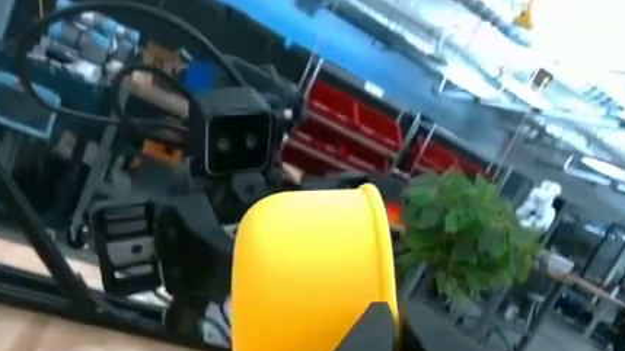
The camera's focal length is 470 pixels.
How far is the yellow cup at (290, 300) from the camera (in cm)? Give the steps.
Physical size: about 4.1 cm
Edge pixels: (232, 306), (395, 291)
Size in the image = sqrt((395 - 232)^2 + (306 - 291)^2) = 164 px
Depth = focal length * physical size / size in the image = 470 * 4.1 / 164 = 11.7 cm
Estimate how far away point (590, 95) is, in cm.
492.1
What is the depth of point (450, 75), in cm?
496.9
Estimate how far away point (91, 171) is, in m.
2.631
